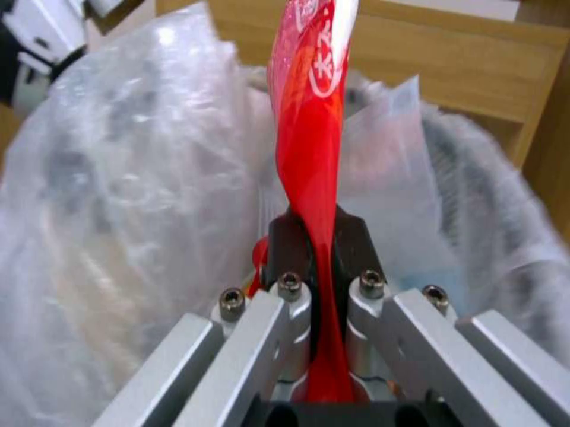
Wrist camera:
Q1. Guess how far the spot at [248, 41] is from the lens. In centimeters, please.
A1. around 42.0 centimeters

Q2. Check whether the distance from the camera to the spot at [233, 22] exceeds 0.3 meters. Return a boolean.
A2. true

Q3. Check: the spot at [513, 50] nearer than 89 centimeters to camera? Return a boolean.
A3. true

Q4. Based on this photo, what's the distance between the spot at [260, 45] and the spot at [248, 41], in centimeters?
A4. around 1.8 centimeters

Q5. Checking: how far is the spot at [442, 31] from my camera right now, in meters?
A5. around 0.387 meters

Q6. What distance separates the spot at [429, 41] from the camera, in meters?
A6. around 0.392 meters

